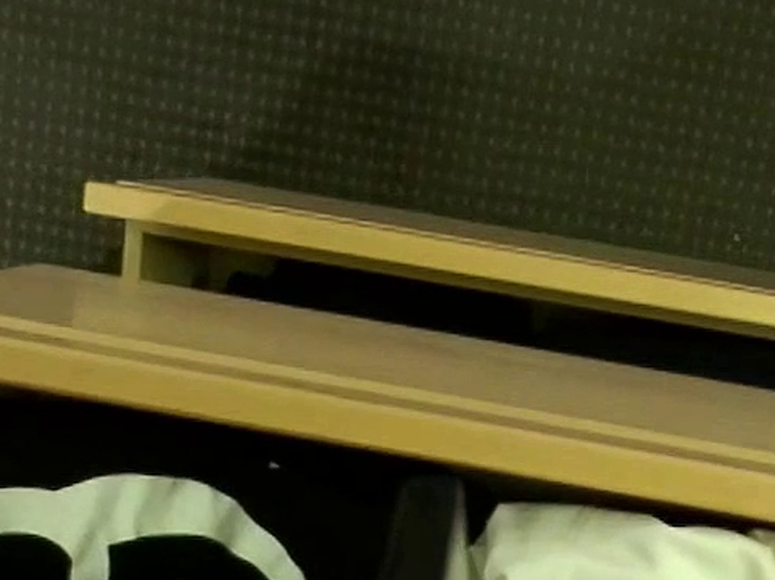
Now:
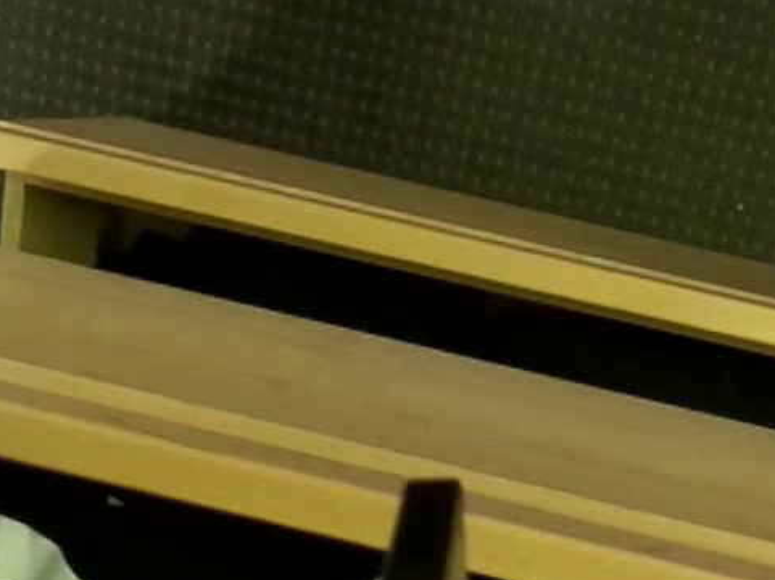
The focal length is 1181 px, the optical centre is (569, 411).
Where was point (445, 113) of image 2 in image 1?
[462, 168]
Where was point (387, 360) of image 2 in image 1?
[474, 350]
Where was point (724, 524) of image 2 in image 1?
[769, 448]
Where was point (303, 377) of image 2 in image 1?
[416, 361]
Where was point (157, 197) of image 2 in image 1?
[262, 234]
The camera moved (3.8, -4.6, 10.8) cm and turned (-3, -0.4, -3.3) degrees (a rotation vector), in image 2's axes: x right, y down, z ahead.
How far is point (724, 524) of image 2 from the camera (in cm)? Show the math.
Same point in image 1: (769, 448)
Lens distortion: small
With the camera's turn undone = (769, 448) rotated by (3, 0.4, 3.3) degrees = (777, 398)
Disparity in y = 398 - 524 = -126 px
Pixels from centre = 398 - 411 = -13 px
Depth = (focal length * move down - pixels from centre * move ahead) / disparity = (1181 * (-4.6) - (-13) * 10.8) / (-126) = (-5432.6 - (-140.4)) / (-126) = -5292.2 / (-126) = 42.0 cm
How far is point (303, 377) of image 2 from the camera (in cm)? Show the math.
Same point in image 1: (416, 361)
Lens distortion: small
With the camera's turn undone = (416, 361) rotated by (3, 0.4, 3.3) degrees = (429, 290)
Disparity in x = 429 - 303 = 126 px
Pixels from centre = 429 - 569 = -140 px
Depth = (focal length * move right - pixels from centre * move ahead) / disparity = (1181 * 3.8 - (-140) * 10.8) / 126 = (4487.8 - (-1512)) / 126 = 5999.8 / 126 = 47.6 cm
